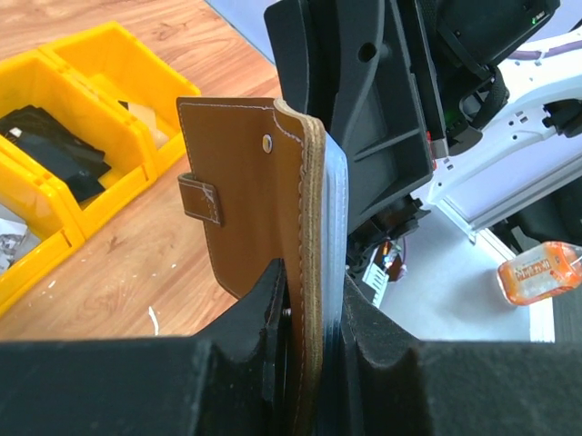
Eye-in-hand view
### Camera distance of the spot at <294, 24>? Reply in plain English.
7.1 inches from the camera.

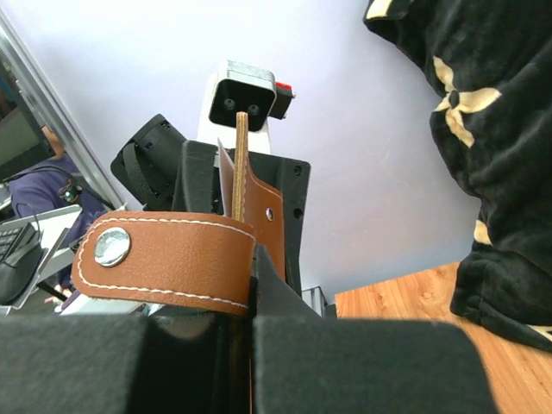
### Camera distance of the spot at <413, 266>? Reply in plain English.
30.0 inches from the camera.

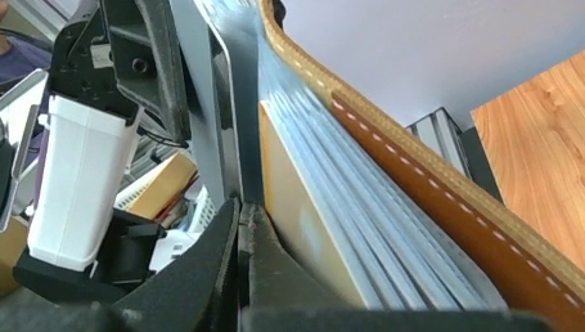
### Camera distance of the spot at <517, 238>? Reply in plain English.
3.4 inches from the camera.

